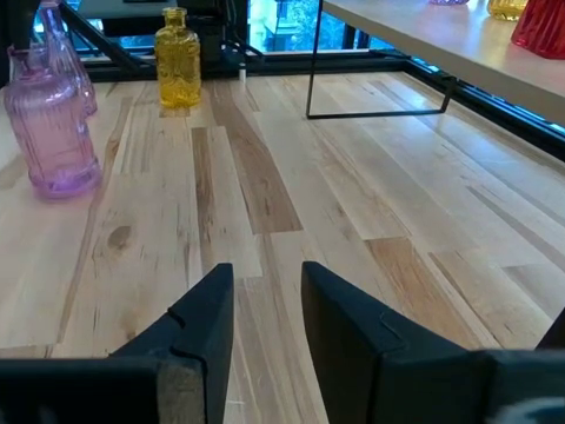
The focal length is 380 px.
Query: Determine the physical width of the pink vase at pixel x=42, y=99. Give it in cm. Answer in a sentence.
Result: The width across the pink vase at pixel x=42, y=99 works out to 5.9 cm.
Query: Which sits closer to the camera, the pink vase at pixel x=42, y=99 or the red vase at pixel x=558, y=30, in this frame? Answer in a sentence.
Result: For the pink vase at pixel x=42, y=99 versus the red vase at pixel x=558, y=30, closer to the camera is the red vase.
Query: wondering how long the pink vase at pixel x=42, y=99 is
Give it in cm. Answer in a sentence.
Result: Physically, the pink vase at pixel x=42, y=99 is about 12.7 cm in length.
